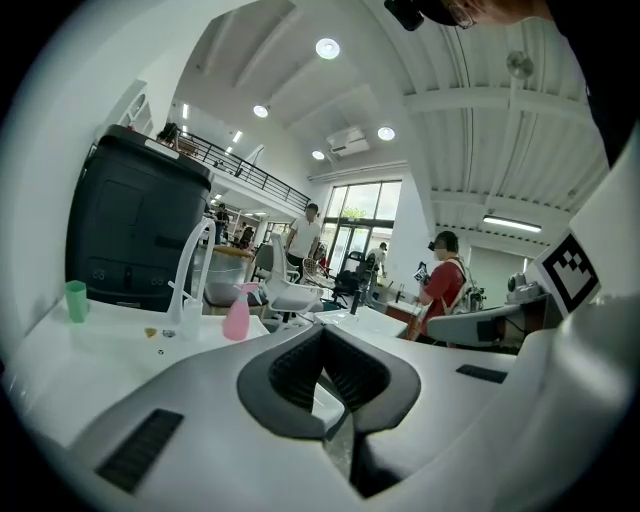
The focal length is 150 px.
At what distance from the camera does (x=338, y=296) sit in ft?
8.082

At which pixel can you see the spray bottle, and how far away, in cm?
[236,314], 43.1 cm

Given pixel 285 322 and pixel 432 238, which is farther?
pixel 432 238

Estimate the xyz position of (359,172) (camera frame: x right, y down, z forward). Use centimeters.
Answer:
(158.2, -328.0, 559.6)

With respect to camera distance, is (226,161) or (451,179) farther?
(226,161)

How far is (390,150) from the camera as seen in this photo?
453.0 cm

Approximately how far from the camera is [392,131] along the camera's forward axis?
136.54 inches

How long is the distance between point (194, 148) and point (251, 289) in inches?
244.84

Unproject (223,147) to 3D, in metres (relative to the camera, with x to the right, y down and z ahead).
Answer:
(-3.548, -3.886, 4.302)

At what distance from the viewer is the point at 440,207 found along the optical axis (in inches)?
110.75

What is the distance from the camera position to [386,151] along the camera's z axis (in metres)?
4.633

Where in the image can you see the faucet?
[180,267]

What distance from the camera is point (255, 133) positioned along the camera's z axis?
454.1cm

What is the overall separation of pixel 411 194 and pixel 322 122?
400.5cm

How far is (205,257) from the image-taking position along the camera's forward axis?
0.352 meters

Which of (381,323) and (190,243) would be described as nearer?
(190,243)

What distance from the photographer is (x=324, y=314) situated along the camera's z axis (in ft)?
2.951

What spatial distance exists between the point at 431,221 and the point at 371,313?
133.31 inches

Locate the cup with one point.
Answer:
(76, 300)

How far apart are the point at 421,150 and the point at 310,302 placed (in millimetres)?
2234
